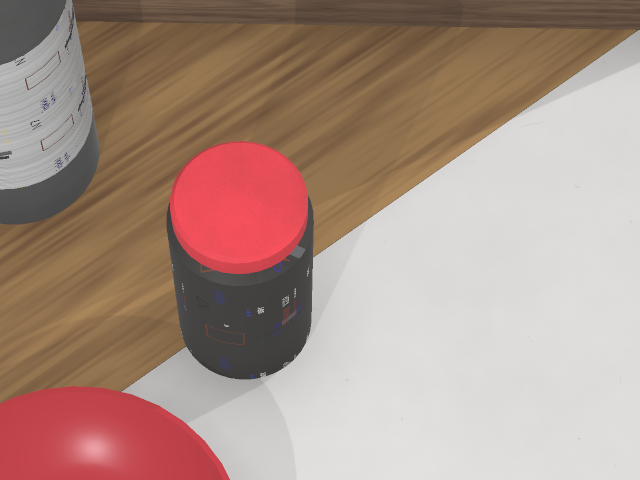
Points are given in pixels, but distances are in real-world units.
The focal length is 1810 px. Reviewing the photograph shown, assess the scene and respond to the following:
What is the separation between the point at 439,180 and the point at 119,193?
0.569 ft

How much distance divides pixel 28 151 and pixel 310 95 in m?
0.177

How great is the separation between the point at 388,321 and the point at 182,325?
0.111 m

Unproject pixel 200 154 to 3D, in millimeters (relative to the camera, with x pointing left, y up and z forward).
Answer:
(55, 39, 830)

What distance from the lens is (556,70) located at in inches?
39.98

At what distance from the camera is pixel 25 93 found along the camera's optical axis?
2.818ft

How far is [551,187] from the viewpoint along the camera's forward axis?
98.3 cm

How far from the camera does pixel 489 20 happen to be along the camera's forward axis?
1.021 meters

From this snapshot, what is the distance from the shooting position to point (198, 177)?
0.825 metres

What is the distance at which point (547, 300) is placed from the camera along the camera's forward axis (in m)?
0.952

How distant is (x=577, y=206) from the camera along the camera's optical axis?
97.8cm

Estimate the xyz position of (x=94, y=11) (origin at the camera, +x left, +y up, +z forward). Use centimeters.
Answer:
(12.7, 12.8, 101.7)

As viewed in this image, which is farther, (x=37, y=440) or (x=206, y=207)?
(x=37, y=440)

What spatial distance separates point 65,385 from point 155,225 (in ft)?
0.333

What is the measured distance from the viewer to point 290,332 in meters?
0.893

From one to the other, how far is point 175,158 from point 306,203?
0.183 m

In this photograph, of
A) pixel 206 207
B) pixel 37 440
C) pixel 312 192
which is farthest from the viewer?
pixel 312 192

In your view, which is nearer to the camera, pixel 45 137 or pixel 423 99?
pixel 45 137

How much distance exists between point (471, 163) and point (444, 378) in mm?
128

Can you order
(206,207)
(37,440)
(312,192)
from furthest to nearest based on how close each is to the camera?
(312,192) > (37,440) > (206,207)

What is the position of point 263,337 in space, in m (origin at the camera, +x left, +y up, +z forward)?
(0.027, -0.047, 0.879)

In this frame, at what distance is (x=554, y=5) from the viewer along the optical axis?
1007 millimetres
